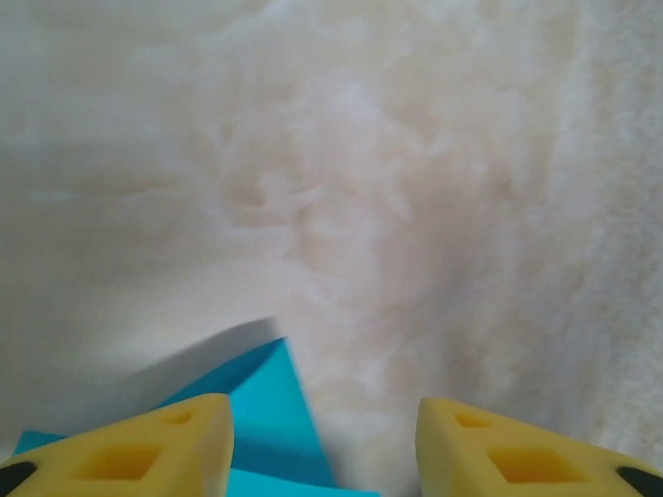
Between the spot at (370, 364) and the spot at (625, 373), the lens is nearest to the spot at (370, 364).
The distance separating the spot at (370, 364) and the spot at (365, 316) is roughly 2 cm.
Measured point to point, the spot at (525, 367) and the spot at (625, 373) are 19 cm apart.
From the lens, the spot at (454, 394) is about 21 cm away.
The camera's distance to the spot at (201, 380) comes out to 12 cm.
